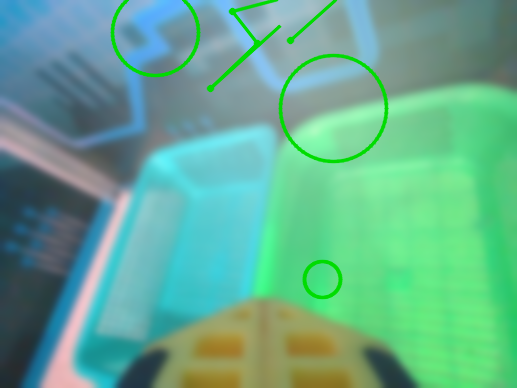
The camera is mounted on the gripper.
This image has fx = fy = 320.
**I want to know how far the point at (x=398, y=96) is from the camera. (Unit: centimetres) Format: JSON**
{"value_cm": 36.5}

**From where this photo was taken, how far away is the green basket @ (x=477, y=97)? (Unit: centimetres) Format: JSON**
{"value_cm": 31.8}

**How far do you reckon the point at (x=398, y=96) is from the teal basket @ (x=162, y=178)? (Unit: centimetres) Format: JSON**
{"value_cm": 39.2}

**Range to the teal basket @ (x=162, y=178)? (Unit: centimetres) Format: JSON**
{"value_cm": 55.6}

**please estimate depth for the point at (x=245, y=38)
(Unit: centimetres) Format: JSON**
{"value_cm": 33.8}

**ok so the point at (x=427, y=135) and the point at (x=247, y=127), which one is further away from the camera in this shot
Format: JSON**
{"value": "point at (x=247, y=127)"}

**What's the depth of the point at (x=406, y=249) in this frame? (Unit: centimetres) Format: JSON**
{"value_cm": 37.0}

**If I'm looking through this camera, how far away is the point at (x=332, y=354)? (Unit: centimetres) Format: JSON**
{"value_cm": 6.7}

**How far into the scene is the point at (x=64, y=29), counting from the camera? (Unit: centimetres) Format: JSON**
{"value_cm": 37.5}

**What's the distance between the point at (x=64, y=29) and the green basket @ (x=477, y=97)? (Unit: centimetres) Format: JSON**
{"value_cm": 46.9}

